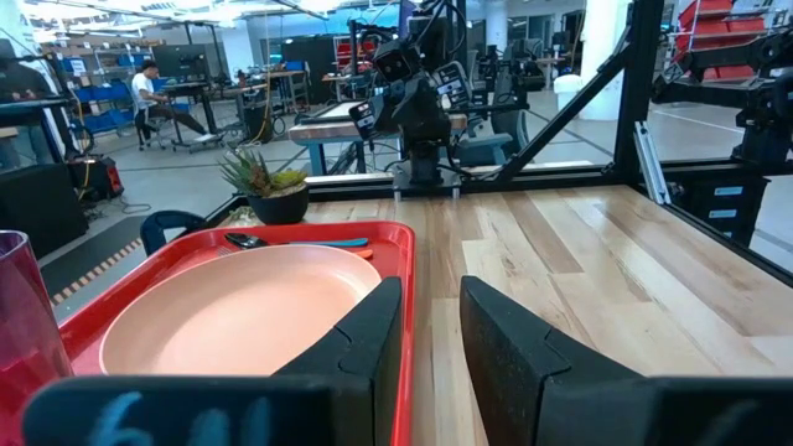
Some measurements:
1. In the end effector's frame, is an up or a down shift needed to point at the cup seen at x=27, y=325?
You'd move down.
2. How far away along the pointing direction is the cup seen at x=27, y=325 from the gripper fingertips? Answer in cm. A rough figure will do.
Close to 10 cm.
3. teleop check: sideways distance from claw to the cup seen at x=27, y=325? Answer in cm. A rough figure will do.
Around 22 cm to the left.
